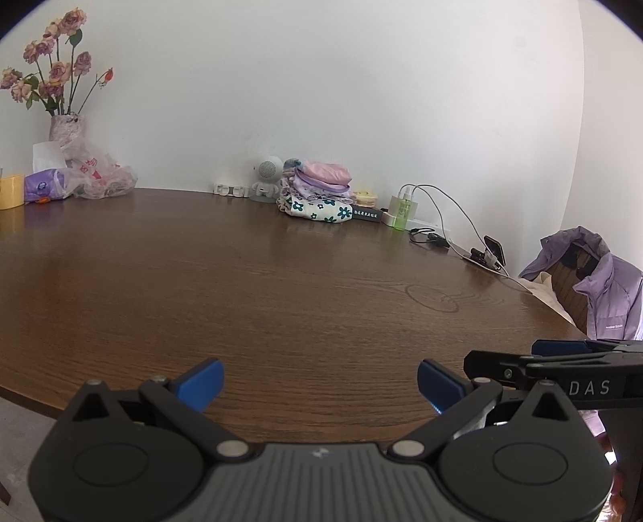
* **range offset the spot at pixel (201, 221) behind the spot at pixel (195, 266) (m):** 0.169
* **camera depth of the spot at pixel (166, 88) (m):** 0.645
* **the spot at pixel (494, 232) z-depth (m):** 1.023
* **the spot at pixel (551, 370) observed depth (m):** 0.112
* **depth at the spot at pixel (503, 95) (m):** 0.787
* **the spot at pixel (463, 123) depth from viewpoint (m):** 0.827
